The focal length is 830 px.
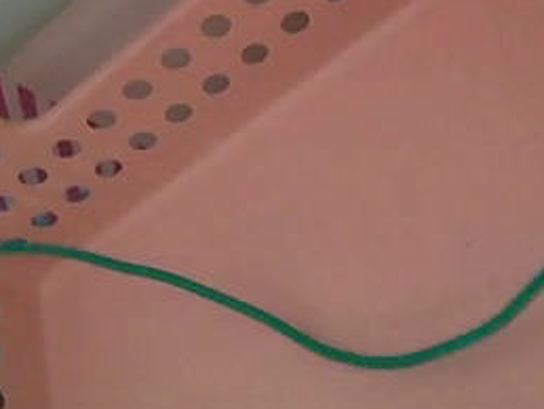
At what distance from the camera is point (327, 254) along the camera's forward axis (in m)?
0.21

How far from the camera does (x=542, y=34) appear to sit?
0.629 ft

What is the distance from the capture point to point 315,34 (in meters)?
0.22

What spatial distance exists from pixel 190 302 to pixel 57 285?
5.9cm

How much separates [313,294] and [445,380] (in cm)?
4.4

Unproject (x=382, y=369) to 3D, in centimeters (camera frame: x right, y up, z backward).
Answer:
(2.6, -3.9, -19.5)

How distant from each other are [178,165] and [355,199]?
0.06m

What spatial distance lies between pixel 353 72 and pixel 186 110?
50mm

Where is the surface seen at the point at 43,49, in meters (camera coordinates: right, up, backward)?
(-0.057, 0.039, -0.214)

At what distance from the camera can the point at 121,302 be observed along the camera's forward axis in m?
0.26

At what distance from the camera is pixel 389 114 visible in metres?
0.21

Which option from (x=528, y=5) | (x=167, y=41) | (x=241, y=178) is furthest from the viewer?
(x=241, y=178)

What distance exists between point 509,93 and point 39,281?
0.17m

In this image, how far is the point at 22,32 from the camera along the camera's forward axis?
0.682ft

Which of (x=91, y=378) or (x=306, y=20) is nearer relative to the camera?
(x=306, y=20)

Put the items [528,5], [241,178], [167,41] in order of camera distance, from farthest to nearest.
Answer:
[241,178], [167,41], [528,5]

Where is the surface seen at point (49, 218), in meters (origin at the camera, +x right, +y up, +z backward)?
(-0.068, -0.004, -0.264)

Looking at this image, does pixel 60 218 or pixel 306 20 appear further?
pixel 60 218

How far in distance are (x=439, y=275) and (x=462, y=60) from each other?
5.5cm

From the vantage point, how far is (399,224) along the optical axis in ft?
0.67

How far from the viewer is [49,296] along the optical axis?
0.28 metres

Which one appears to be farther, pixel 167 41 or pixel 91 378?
pixel 91 378

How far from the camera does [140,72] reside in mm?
224
